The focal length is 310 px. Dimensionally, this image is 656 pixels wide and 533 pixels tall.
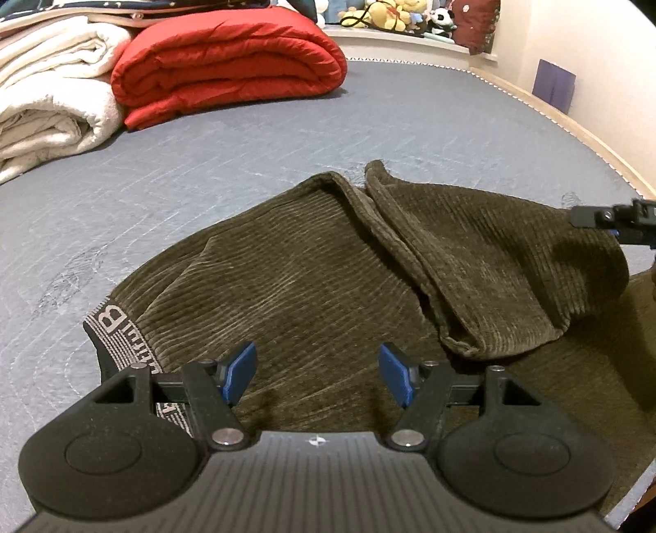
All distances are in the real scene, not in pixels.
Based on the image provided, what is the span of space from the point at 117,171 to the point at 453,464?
0.624 m

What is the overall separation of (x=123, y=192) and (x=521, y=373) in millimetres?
579

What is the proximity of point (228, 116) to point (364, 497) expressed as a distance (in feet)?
2.380

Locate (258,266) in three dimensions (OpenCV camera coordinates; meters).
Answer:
(-0.065, -0.010, 0.301)

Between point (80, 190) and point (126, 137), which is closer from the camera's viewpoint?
point (80, 190)

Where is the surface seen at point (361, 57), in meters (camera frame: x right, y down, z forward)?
(0.164, -0.926, 1.048)

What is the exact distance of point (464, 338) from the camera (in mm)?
228

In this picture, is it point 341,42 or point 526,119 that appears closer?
point 526,119

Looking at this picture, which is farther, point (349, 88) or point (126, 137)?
point (349, 88)

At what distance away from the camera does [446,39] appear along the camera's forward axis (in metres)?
1.036

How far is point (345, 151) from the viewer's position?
484 millimetres

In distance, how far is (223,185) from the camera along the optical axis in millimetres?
410

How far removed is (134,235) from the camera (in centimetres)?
33.6

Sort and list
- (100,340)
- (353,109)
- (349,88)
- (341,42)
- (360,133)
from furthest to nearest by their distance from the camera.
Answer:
(341,42), (349,88), (353,109), (360,133), (100,340)

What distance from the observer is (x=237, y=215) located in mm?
353

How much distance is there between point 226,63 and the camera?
0.547 meters

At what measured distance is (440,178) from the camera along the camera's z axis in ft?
1.445

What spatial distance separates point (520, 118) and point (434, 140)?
0.510 meters

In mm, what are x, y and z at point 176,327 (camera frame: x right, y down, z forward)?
(-128, 46, 244)

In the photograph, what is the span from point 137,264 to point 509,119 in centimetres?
97.2

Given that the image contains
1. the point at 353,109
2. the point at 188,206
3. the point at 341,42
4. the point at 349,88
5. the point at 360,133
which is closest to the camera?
the point at 188,206

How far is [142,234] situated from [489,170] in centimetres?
56.7

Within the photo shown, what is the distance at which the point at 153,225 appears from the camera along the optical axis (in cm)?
35.0
